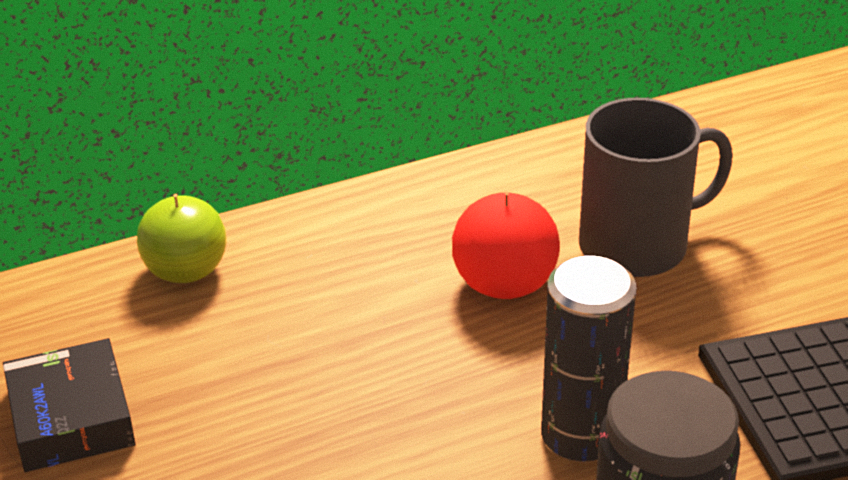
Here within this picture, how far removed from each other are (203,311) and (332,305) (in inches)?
3.68

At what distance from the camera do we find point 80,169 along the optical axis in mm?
1530

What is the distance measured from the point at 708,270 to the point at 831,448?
8.09 inches

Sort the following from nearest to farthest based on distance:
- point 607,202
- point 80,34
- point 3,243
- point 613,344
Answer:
point 613,344 → point 607,202 → point 80,34 → point 3,243

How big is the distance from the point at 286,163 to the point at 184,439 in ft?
2.190

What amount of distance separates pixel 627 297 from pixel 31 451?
0.390 m

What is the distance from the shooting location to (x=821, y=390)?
3.295ft

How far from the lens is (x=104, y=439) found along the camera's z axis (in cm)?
98.4

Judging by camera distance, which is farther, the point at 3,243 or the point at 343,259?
the point at 3,243

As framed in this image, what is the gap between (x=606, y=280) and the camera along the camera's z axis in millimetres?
914

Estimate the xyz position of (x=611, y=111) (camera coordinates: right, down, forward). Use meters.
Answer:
(0.139, -0.095, 1.123)

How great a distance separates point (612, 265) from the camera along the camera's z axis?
3.034 ft

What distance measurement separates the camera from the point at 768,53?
1838mm

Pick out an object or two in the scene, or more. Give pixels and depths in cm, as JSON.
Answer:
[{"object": "mug", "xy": [644, 193], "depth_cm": 107.8}, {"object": "box", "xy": [68, 405], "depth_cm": 98.9}]

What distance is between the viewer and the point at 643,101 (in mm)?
1123

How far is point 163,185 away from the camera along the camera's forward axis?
1.583 meters

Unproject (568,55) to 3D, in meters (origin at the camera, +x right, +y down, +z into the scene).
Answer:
(0.162, -0.207, 1.710)

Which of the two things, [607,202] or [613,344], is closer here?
[613,344]
